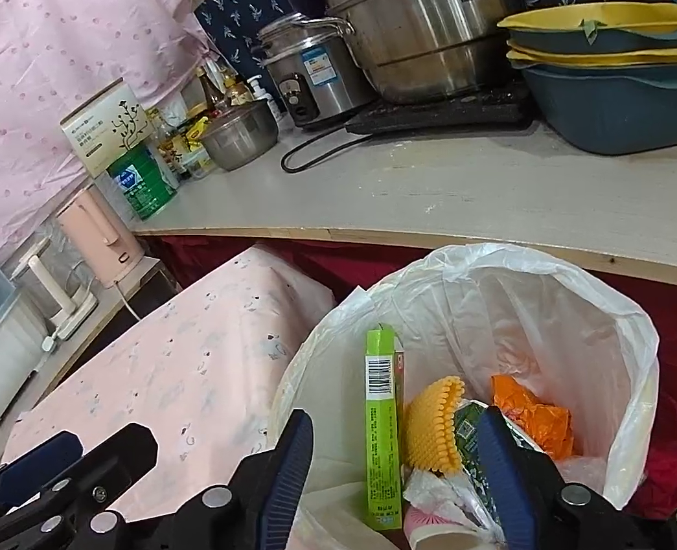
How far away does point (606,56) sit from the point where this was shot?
~241 mm
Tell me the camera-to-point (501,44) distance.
~437 mm
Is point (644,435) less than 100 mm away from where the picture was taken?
No
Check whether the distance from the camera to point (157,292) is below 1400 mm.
Yes
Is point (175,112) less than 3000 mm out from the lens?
Yes
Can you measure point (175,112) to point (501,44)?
~1123 mm
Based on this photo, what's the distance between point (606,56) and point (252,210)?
~494 mm
